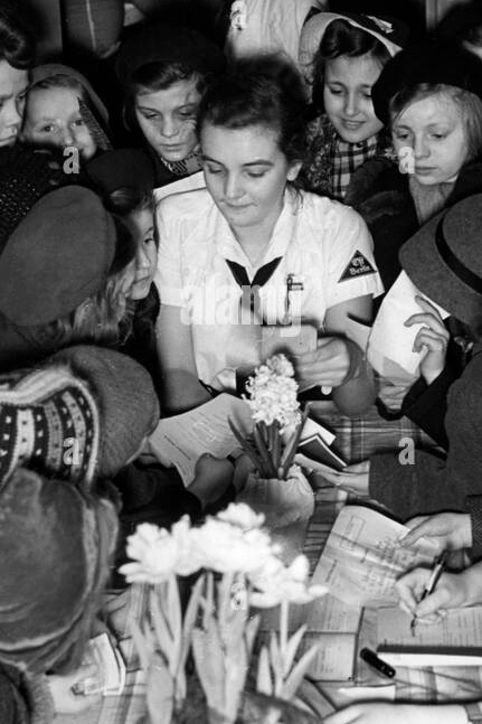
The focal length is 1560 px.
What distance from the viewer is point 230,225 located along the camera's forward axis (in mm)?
3531

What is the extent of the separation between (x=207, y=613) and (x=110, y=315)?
0.98m

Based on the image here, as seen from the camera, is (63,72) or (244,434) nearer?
(244,434)

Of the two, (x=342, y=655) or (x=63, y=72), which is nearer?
(x=342, y=655)

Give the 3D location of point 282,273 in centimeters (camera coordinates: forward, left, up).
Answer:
(351, -9, 20)

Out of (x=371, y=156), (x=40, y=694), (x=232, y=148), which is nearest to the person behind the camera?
(x=40, y=694)

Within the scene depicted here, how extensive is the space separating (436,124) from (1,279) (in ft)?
4.67

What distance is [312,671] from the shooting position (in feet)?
7.26

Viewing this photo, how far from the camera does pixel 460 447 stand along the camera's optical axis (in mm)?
2711

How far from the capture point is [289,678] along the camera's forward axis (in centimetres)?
179

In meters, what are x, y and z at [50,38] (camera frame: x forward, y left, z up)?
(5.33, 0.65, 1.11)

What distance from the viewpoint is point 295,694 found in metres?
1.98

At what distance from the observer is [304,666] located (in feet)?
5.83

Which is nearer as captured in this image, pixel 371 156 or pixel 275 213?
pixel 275 213

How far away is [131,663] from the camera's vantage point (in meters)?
2.24

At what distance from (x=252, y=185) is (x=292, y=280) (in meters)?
0.24

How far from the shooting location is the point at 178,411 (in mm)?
3319

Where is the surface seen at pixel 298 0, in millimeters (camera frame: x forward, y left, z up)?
(4869, -179, 1131)

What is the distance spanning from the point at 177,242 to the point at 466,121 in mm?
718

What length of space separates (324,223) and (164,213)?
385 millimetres

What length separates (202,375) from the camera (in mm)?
3488

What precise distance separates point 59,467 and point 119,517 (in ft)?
0.37

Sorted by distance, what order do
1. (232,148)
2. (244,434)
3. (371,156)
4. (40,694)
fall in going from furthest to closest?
(371,156) → (232,148) → (244,434) → (40,694)
